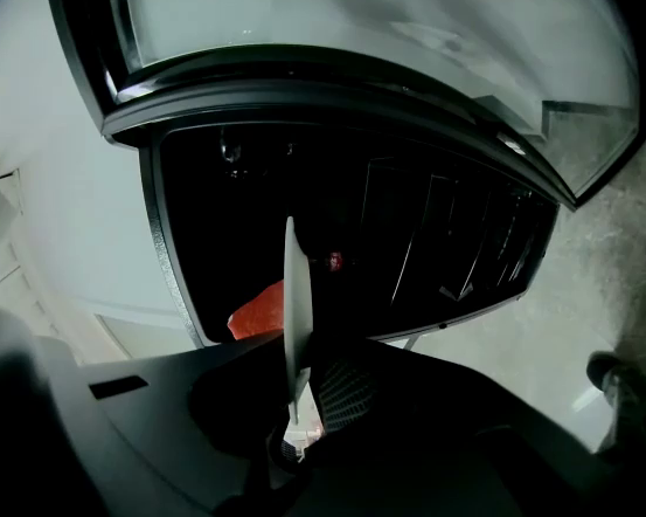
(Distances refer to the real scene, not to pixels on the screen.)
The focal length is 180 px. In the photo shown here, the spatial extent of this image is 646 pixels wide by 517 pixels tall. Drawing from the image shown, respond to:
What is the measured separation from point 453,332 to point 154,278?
1447mm

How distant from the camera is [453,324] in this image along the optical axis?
1.197 feet

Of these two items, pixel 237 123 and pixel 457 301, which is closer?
pixel 237 123

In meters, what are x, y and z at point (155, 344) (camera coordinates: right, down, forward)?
(-1.176, 0.654, 0.901)

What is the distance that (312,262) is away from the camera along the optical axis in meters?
0.439

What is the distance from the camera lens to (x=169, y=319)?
0.655 metres

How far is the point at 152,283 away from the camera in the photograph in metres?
0.535

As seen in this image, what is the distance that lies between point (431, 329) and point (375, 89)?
42.4 centimetres

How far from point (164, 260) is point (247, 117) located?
0.199 m

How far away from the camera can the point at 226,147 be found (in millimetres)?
164

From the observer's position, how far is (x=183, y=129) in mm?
116

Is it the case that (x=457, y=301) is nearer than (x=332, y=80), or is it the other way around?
(x=332, y=80)

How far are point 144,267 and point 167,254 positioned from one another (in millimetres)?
579

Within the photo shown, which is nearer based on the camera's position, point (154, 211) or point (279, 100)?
point (279, 100)

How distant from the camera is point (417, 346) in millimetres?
1111

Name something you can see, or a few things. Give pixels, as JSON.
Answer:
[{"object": "watermelon", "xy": [261, 311]}, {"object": "plate", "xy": [294, 319]}]

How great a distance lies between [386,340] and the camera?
328 millimetres

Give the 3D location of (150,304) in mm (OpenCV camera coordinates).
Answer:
(-781, 232, 590)
